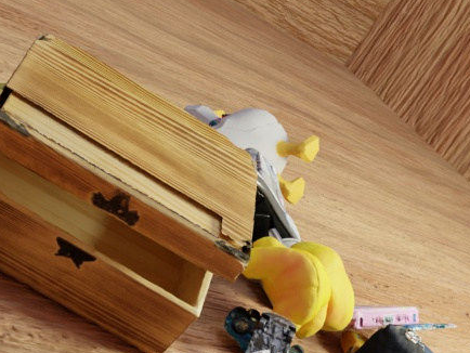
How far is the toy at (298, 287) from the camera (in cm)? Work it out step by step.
Edges: (244, 276), (349, 277)
Real size ≈ 12.8 cm
Apparent size = √((349 - 244)² + (277 - 276)²) = 105 px
Focal length ≈ 990 px
Depth = focal length × real size / apparent size = 990 × 12.8 / 105 = 120.7 cm
